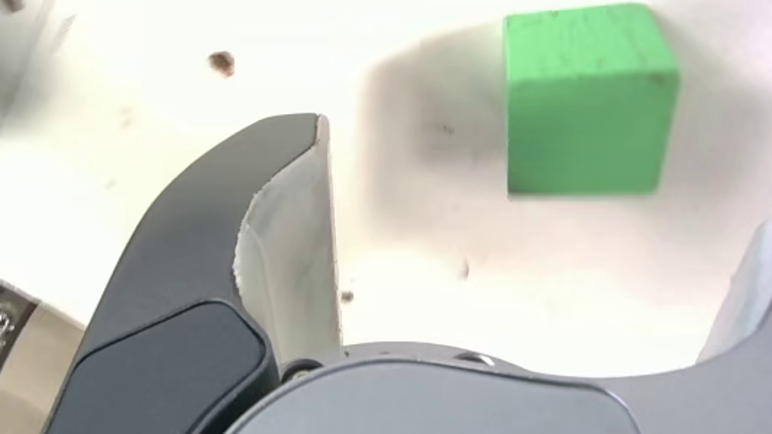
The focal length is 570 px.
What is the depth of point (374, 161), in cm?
22.1
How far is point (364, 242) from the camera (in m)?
0.251
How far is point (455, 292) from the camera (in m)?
0.260
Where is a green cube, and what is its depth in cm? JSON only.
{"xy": [593, 71], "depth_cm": 14.0}
